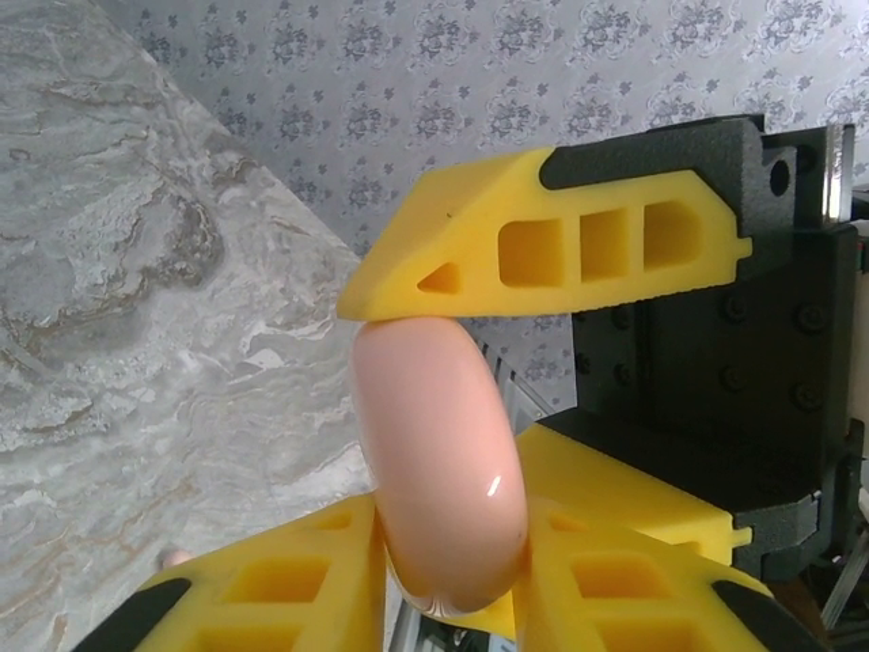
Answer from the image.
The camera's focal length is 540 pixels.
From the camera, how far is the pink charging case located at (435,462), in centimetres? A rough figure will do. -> It's 7 cm away.
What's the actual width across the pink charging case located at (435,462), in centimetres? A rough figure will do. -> Roughly 2 cm.
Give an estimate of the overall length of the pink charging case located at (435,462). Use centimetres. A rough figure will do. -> close to 4 cm
